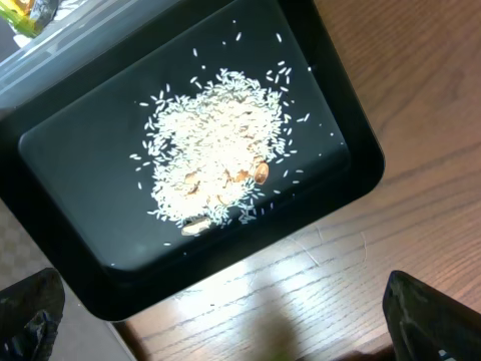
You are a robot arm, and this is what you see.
What about the black tray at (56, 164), within 4 inches of the jaw tips? Return a boolean.
Answer:
false
